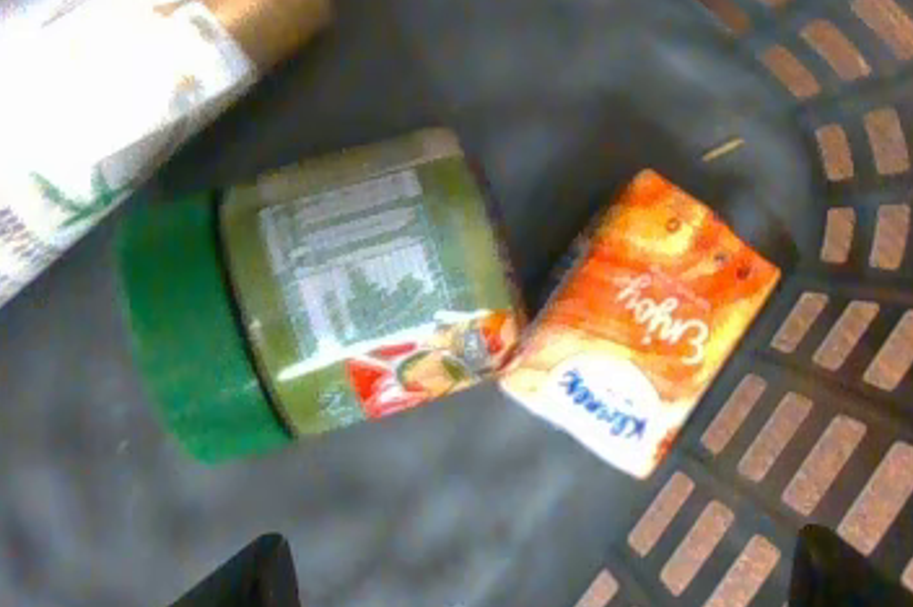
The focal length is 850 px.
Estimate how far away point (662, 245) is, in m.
0.243
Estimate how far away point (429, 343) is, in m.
0.193
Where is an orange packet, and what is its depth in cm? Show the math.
Position in the image: (665, 289)
Opposite edges: (568, 432), (711, 213)
Size in pixels = sqrt((711 - 568)**2 + (432 - 213)**2) = 262 px
Real size ~ 7.6 cm
Distance = focal length * real size / size in pixels = 850 * 7.6 / 262 = 24.7 cm
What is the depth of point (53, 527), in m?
0.239
